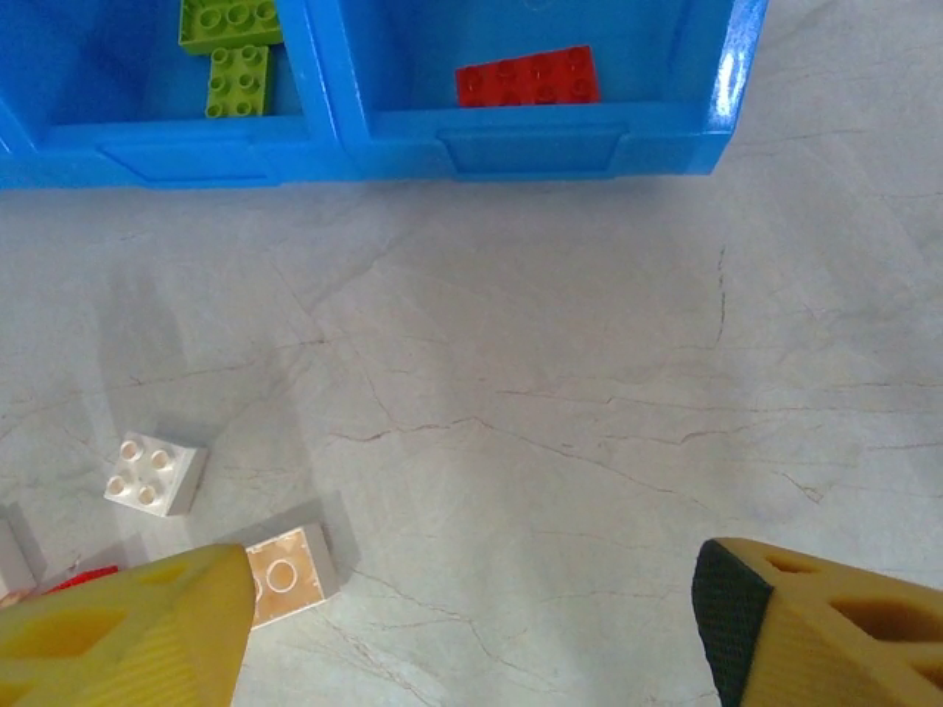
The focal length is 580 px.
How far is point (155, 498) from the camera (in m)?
0.25
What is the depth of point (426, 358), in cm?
27.1
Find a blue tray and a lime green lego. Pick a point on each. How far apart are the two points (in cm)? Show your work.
Blue tray: pixel (103, 96), depth: about 29.0 cm
Lime green lego: pixel (240, 72), depth: about 29.9 cm
Gap across the image: about 6.8 cm
Depth gap = 29.9 - 29.0 = 0.9 cm
Distance = sqrt(gap across the image^2 + depth gap^2) = sqrt(6.8^2 + 0.9^2) = 6.9 cm
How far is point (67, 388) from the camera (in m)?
0.29
